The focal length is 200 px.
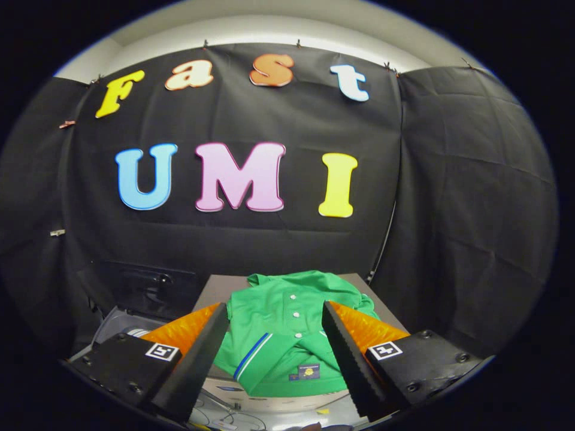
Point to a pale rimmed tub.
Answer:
[114, 323]

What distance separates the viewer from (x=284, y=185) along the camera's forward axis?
76.1 cm

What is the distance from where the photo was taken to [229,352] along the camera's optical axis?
0.631 feet

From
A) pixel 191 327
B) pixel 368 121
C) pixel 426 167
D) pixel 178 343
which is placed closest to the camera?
pixel 178 343

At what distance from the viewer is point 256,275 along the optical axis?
41.8 centimetres

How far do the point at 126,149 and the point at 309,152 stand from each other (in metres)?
0.821

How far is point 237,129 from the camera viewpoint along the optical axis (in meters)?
0.688

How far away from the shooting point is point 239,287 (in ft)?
1.269

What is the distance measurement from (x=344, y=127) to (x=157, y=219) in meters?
0.916

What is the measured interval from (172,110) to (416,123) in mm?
1087

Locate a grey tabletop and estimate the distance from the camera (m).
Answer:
(215, 287), 0.378 m

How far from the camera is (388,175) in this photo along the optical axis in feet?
2.686

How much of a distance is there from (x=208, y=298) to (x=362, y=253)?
0.754 meters

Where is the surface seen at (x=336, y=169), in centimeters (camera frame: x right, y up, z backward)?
(20.2, 21.8, -77.6)

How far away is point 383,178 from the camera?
81.7cm

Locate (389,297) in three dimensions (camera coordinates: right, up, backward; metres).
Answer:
(0.505, -0.454, -0.790)

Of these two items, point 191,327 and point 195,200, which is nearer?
point 191,327

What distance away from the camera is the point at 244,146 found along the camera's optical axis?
708 millimetres

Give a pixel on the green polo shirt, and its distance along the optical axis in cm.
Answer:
[278,329], 24.5 cm
